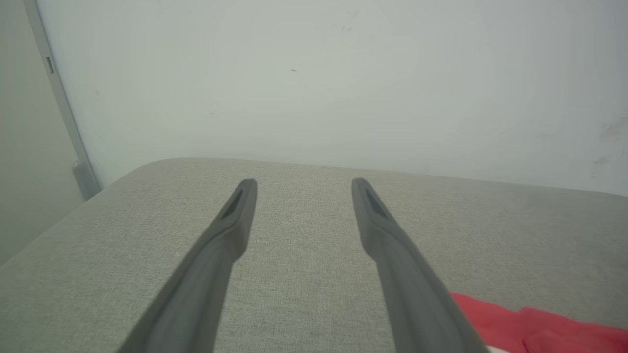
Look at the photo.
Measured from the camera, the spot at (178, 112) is 64 cm away.
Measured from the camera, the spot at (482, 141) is 62 cm away.
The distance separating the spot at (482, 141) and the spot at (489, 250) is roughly 43 cm.
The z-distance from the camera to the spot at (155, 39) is 56 cm.
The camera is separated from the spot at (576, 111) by 57 cm.
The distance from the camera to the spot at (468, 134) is 62 cm.
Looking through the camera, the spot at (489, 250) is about 29 cm away.
